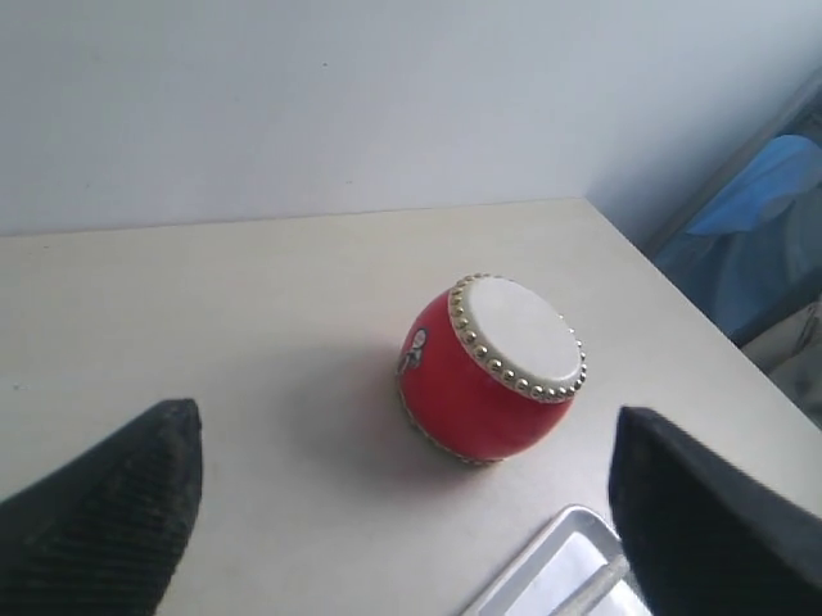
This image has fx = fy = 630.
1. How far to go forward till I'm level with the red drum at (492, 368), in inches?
About 11.3 inches along the axis.
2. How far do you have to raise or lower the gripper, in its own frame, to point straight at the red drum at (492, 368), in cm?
It's 13.9 centimeters down in the gripper's frame.
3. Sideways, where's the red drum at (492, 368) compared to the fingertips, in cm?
About 5.6 centimeters to the right, I think.
